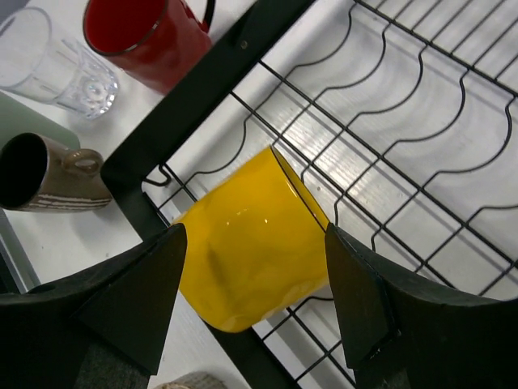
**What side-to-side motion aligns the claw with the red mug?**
Left: 3.3 in

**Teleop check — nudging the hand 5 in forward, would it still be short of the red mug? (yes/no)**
Yes

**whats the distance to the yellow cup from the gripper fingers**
Approximately 0.7 in

